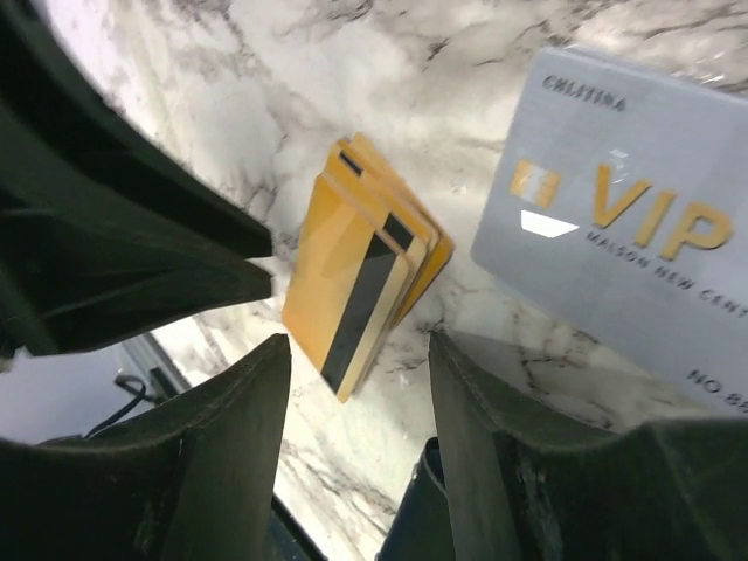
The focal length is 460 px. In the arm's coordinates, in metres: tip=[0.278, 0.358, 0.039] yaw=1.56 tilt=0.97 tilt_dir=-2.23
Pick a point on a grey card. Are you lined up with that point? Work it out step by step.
Grey card: at (616, 210)
Going straight down, the gripper lands at: (408, 323)
Gap right in the image ≈ 0.066 m
Gap up in the image ≈ 0.051 m
Image right, in the arm's axes = (cos(yaw), sin(yaw)) = (cos(1.56), sin(1.56)) = (0.011, 1.000)
Image up, in the arm's axes = (-sin(yaw), cos(yaw)) = (-1.000, 0.011)
Move = gap right * image right + gap up * image up = 0.066 * (0.011, 1.000) + 0.051 * (-1.000, 0.011) = (-0.050, 0.067) m
Target = tip + move = (0.278, 0.358) + (-0.050, 0.067) = (0.228, 0.425) m
Distance to move = sqrt((-0.050)^2 + 0.067^2) = 0.084 m
Lined up (within 0.02 m)? 0.084 >= 0.02, so no
